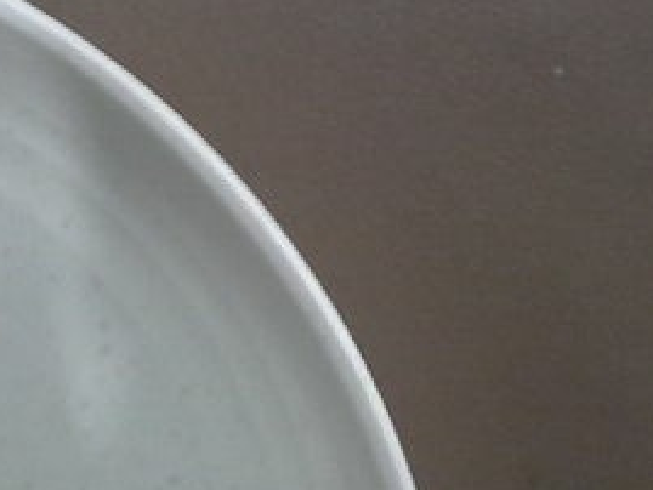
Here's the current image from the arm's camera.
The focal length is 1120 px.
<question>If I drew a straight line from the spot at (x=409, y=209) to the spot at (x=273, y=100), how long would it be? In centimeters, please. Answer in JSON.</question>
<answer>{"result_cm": 2.5}</answer>
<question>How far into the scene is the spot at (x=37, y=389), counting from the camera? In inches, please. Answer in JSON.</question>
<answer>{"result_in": 6.3}</answer>
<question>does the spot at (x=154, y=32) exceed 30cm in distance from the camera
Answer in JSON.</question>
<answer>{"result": false}</answer>
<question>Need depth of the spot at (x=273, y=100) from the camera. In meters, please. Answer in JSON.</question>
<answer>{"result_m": 0.157}</answer>
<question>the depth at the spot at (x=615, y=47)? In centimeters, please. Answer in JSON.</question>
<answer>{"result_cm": 15.3}</answer>
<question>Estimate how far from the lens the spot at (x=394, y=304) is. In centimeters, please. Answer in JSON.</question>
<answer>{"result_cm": 16.1}</answer>
